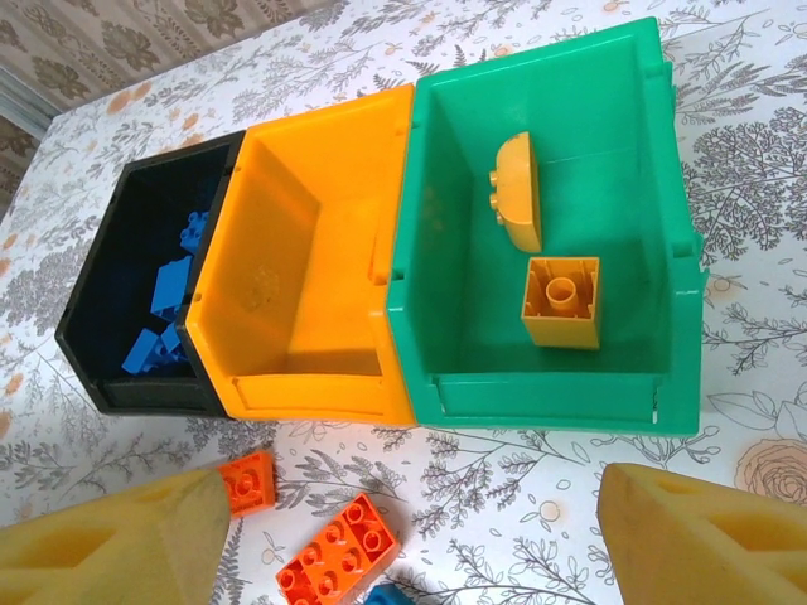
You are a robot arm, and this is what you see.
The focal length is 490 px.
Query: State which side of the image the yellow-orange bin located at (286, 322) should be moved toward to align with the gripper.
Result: right
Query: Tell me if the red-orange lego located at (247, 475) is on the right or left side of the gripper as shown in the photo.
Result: left
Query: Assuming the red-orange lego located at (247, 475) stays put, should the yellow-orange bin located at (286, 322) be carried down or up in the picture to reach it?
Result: down
